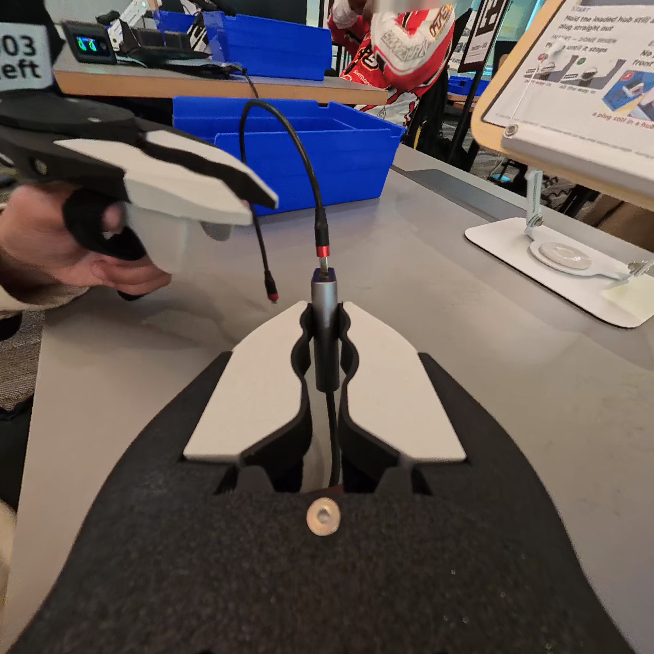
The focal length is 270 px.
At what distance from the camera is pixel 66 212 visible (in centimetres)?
13.9

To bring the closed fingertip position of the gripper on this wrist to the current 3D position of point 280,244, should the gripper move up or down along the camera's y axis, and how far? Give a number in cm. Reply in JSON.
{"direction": "up", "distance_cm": 9.4}

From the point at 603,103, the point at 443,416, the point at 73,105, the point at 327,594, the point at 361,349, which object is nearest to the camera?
the point at 327,594

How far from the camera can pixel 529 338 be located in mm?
268

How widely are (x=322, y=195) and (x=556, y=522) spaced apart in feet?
1.44

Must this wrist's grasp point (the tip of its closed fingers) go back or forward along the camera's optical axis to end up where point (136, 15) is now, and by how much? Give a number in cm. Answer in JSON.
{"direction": "forward", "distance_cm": 63.1}

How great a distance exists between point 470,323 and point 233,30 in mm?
834

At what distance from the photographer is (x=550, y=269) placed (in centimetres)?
35.5

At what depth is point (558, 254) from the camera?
36.8cm

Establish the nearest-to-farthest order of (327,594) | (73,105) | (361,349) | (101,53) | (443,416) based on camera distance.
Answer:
(327,594), (443,416), (361,349), (73,105), (101,53)

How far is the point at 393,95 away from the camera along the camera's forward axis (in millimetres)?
1097

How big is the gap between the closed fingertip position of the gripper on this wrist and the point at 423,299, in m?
0.18

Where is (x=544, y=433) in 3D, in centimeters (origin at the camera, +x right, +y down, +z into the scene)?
(15.7, 7.7, 19.9)

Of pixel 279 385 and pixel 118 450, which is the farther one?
pixel 118 450

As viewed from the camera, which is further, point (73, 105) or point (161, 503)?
point (73, 105)

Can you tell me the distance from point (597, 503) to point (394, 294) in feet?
0.70

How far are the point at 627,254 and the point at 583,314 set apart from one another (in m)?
0.23

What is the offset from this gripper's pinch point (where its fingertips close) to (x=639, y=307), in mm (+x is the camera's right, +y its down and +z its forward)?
(360, -13, 172)

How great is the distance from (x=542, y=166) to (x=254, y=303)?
332mm

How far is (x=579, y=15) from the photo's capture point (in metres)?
0.27

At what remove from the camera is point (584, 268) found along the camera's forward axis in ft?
1.16

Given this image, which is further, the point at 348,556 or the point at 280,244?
the point at 280,244

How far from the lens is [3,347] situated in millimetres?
1033

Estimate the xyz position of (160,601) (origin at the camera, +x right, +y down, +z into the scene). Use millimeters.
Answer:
(-24, 40, 40)

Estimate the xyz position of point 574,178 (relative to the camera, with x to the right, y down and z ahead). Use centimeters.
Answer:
(24.5, -14.7, 27.2)

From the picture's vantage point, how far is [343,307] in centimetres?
11.9

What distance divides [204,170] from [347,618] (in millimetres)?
197
